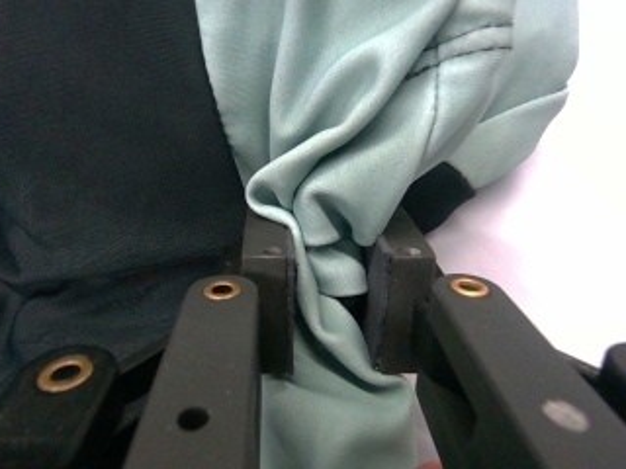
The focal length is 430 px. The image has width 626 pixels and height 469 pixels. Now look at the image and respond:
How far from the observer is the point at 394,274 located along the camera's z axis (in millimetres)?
81

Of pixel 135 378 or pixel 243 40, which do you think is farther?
pixel 243 40

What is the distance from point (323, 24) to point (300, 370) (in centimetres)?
7.2

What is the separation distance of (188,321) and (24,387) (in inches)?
0.92

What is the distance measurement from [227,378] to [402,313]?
41mm

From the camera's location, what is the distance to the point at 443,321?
0.071 meters

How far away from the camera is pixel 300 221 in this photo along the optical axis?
0.094m

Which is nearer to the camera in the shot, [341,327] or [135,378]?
[135,378]

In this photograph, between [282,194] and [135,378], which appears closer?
[135,378]

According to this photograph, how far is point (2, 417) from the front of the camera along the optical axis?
50mm

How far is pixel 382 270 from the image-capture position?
0.273 ft

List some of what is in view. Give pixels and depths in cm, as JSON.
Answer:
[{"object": "pale green cloth", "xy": [364, 108], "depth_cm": 8.2}]

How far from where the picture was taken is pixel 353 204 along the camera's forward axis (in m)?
0.087

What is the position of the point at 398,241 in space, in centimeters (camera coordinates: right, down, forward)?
(1.7, 0.1, 8.6)

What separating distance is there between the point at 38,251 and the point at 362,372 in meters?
0.102

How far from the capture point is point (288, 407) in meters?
0.090

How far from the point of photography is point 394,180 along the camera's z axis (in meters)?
0.085

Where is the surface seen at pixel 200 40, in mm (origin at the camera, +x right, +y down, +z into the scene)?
(-27, -46, 99)
